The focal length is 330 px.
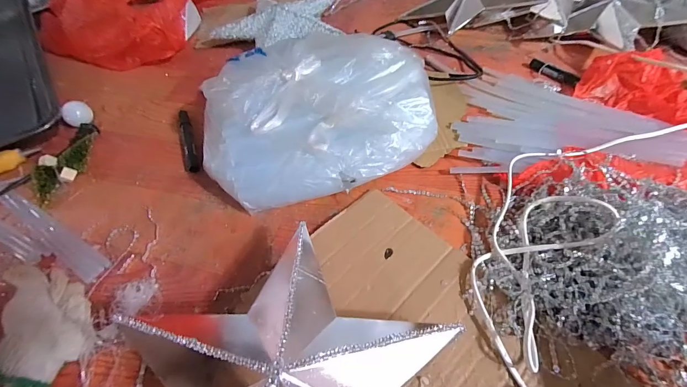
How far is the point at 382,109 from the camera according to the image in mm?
374

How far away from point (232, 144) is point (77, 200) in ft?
0.741

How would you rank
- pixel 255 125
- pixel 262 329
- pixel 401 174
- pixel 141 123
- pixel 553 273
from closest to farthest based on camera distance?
pixel 262 329, pixel 553 273, pixel 255 125, pixel 401 174, pixel 141 123

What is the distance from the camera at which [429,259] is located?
34.5 cm

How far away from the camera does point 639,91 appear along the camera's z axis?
0.468m

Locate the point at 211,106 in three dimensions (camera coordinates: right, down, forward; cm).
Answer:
(-16.2, -10.7, 39.9)

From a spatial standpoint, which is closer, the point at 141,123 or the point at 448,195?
the point at 448,195

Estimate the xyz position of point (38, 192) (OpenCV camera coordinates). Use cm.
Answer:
(-41.0, -0.1, 43.7)

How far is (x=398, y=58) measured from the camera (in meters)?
0.420

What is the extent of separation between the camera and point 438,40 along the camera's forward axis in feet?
2.016

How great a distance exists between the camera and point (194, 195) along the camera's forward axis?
424mm

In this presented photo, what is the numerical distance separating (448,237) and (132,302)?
33.4 centimetres

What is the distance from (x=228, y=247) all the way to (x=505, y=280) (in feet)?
0.957

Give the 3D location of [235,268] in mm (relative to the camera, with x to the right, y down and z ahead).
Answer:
(-118, 82, 356)

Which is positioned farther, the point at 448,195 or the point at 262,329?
the point at 448,195

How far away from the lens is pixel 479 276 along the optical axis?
0.318m

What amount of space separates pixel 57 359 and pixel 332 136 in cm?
33.6

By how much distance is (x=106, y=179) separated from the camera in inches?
17.24

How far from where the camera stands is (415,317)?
310 millimetres

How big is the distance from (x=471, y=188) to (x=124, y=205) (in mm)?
434

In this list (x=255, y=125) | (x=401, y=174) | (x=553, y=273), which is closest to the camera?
(x=553, y=273)

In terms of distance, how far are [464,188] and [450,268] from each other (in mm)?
116

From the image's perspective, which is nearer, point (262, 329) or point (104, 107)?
point (262, 329)
